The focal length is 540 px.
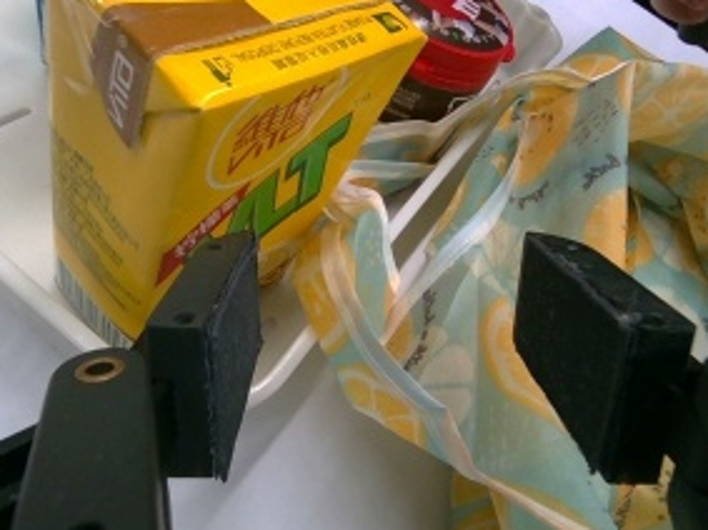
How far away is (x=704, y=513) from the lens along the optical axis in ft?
0.213

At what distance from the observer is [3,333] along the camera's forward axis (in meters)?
0.156

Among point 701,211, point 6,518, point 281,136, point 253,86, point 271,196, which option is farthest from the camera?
point 701,211

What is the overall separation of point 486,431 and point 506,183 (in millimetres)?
100

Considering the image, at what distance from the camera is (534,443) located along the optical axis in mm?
126

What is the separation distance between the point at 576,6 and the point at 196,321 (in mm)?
491

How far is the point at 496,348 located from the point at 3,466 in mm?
116

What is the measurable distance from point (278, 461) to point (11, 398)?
7.9 centimetres

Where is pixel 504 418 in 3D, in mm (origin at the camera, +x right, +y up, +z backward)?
(36, -37, -131)

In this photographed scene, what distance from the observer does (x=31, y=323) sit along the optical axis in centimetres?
15.9

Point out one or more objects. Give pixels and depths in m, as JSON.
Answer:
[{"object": "yellow cardboard drink carton", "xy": [206, 126], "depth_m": 0.086}]

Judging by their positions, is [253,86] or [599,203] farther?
[599,203]

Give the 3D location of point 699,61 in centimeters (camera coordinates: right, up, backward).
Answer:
(30.8, 18.2, -49.2)

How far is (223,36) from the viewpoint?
0.301 feet

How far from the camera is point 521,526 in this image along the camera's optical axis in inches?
4.65

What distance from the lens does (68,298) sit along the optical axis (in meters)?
0.160

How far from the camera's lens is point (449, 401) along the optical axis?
0.140 meters

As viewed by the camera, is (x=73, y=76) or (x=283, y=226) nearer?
(x=73, y=76)
